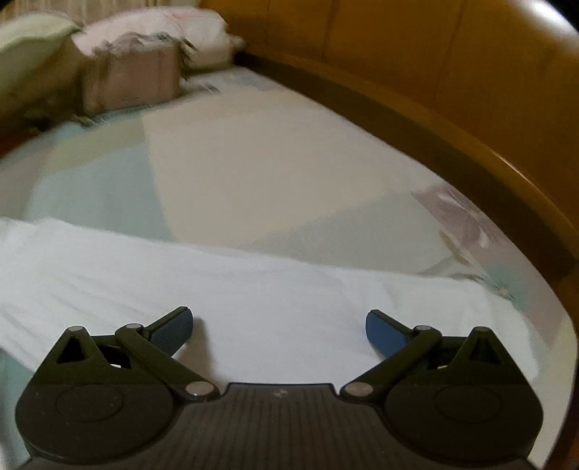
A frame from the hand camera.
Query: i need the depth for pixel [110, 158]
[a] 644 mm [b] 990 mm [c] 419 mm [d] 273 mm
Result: d
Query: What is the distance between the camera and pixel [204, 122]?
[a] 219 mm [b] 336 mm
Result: b
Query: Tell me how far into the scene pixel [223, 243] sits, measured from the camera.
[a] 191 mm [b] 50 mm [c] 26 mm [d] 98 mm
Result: a
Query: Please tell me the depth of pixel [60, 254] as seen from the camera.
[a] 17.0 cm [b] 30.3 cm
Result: a
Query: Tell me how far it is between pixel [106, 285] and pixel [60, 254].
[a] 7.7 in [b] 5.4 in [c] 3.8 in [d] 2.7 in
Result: d
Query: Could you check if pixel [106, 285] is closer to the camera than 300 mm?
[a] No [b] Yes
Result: b
